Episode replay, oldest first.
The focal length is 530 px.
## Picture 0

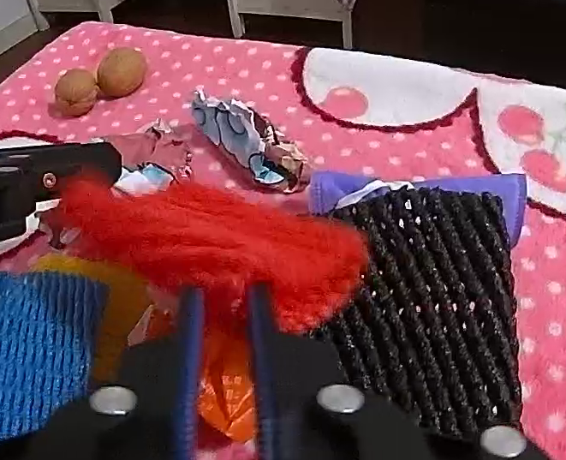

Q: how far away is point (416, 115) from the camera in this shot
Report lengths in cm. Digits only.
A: 30.8
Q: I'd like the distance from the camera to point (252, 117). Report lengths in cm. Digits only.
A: 27.5
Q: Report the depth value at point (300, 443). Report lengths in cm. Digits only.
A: 7.7
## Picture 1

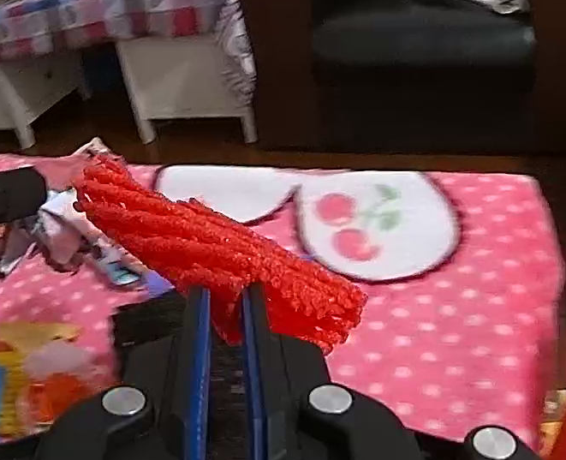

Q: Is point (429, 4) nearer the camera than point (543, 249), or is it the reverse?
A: point (543, 249)
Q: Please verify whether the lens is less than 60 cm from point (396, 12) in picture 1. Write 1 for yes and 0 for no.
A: 0
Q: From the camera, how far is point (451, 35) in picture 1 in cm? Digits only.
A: 113.3
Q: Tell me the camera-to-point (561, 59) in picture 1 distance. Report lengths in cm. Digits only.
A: 107.7
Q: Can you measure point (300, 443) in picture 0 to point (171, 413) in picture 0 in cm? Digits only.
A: 2.1
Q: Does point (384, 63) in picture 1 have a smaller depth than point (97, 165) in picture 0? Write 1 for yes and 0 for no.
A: 0
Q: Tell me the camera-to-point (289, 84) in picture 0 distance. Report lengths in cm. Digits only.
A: 34.1
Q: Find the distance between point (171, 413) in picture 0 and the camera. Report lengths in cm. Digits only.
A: 8.1
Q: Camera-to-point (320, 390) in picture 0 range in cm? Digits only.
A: 8.9
